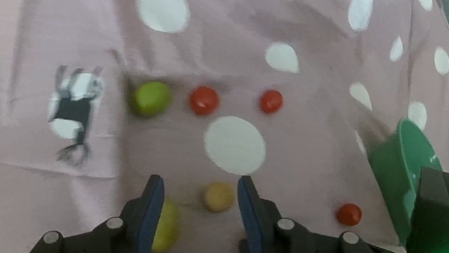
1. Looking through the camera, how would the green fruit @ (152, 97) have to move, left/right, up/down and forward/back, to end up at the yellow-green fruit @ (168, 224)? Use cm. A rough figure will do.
Right by 2 cm, then down by 10 cm, then back by 7 cm
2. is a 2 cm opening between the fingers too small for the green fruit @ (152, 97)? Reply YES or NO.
YES
